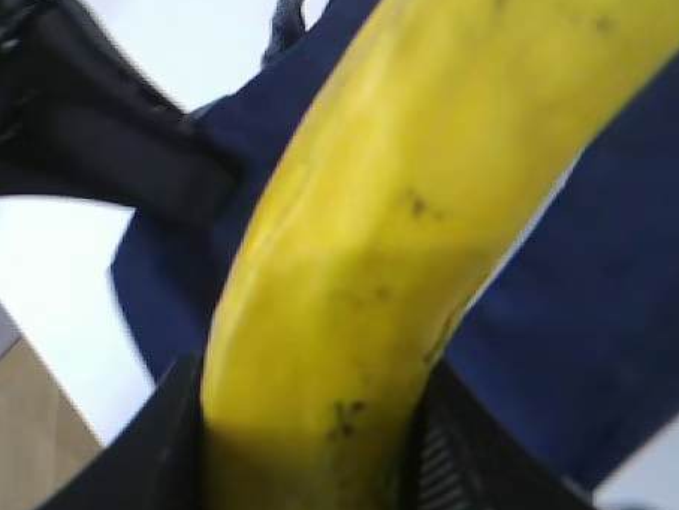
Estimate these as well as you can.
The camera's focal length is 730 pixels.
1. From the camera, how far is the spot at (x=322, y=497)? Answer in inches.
3.6 in
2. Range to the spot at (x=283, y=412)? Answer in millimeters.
88 mm
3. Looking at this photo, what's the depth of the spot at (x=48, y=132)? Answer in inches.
7.5 in
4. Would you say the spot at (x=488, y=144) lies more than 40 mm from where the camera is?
yes
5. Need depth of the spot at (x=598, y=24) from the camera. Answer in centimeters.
7.6 cm
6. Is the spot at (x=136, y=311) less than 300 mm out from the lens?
yes
